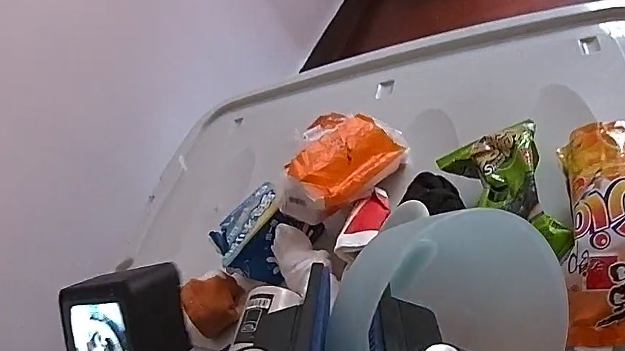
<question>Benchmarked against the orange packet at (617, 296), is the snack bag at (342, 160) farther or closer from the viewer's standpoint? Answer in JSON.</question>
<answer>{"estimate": "farther"}</answer>
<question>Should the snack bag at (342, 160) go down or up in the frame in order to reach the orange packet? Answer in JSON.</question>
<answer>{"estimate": "down"}</answer>
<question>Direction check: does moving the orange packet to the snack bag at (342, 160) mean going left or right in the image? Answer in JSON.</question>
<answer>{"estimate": "left"}</answer>
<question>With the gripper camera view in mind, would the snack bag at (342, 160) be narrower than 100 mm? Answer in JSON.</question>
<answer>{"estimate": true}</answer>
